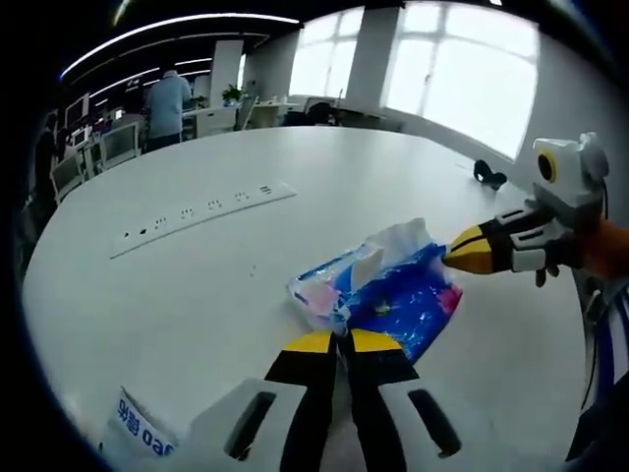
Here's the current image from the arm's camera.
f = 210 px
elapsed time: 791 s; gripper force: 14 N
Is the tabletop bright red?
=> No, it is white.
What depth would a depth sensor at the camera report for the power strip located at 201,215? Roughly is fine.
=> 234 mm.
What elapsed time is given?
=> The elapsed time given is 791 s.
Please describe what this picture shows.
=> Two grippers with yellow and black tips are at a blue and white plastic packet on a white table, in an office with large windows and a person in the background.
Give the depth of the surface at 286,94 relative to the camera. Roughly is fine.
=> 3485 mm.
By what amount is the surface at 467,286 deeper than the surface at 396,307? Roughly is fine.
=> 61 mm.
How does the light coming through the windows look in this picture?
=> The windows are very bright and washed out, so nothing outside can be seen.
